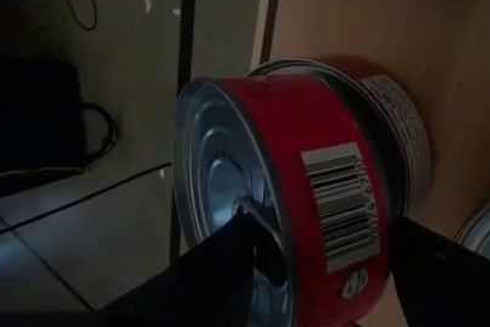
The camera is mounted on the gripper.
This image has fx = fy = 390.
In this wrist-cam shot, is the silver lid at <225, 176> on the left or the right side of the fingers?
My answer: left.
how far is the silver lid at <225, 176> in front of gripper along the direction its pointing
1.2 centimetres from the fingertips.
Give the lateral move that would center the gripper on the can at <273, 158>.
That's 1.5 centimetres to the left.
